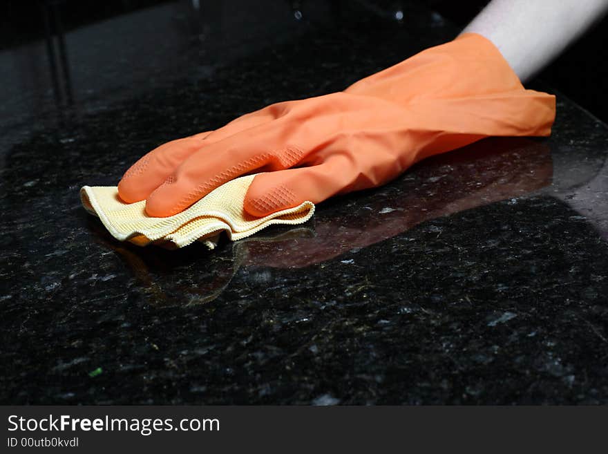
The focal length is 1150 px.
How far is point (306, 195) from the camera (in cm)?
71.6
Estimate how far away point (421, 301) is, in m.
0.624
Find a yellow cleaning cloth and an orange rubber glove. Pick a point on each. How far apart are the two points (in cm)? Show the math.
Yellow cleaning cloth: at (190, 218), depth ≈ 67.6 cm
Orange rubber glove: at (346, 133), depth ≈ 73.7 cm
Gap in the image plane ≈ 10.9 cm
Depth gap = 73.7 − 67.6 = 6.1 cm
Total distance = √(gap in the image plane² + depth gap²) = √(10.9² + 6.1²) = 12.5 cm
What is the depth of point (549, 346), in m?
0.587
